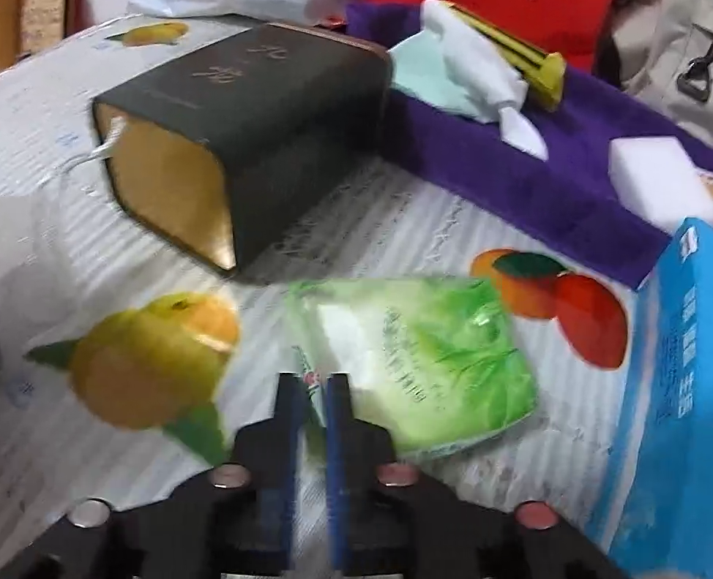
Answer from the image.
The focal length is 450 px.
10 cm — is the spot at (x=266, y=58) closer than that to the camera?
No.
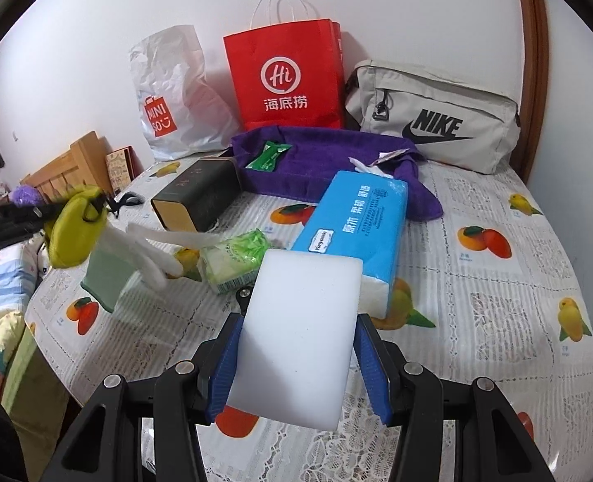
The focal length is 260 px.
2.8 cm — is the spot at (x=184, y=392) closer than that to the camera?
No.
